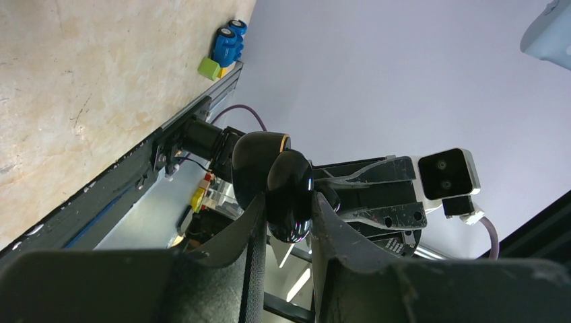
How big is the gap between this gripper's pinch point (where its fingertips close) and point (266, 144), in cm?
3.1

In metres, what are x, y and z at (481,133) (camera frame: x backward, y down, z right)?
(-0.731, -0.071, 0.486)

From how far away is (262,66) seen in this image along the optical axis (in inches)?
29.39

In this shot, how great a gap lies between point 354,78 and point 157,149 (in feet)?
1.63

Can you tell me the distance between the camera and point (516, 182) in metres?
0.79

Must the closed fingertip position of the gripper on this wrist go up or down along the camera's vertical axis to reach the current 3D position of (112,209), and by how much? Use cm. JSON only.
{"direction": "down", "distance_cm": 4.4}

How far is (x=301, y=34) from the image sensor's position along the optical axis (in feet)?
2.25

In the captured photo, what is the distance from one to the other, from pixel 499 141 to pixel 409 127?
226 millimetres

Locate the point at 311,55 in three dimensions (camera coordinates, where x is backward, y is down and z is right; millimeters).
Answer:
(-707, -258, 52)

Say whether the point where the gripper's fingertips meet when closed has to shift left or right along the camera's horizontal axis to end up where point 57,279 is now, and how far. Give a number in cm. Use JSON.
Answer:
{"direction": "left", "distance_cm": 2.5}

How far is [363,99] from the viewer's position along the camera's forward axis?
29.21 inches

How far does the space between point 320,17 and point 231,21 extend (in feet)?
0.80

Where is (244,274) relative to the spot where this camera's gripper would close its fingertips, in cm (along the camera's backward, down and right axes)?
(8.3, 0.6, -1.1)

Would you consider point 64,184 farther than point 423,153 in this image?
No

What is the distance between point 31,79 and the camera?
7.25 inches

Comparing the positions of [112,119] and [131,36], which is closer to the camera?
[131,36]

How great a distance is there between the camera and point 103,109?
27.1cm

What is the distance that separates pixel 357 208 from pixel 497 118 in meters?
0.69

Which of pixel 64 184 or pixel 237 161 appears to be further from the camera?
pixel 64 184

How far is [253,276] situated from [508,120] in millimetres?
834

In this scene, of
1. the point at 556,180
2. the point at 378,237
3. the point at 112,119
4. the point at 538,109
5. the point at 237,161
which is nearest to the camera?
the point at 237,161

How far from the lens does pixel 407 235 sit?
257 mm

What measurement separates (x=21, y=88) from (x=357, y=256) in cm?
22.6

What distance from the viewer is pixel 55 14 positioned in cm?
18.0

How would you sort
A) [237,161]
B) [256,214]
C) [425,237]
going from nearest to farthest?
[256,214], [237,161], [425,237]

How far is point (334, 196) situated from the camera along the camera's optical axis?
181 millimetres

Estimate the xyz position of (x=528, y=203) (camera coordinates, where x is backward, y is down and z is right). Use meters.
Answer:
(-0.812, 0.119, 0.672)
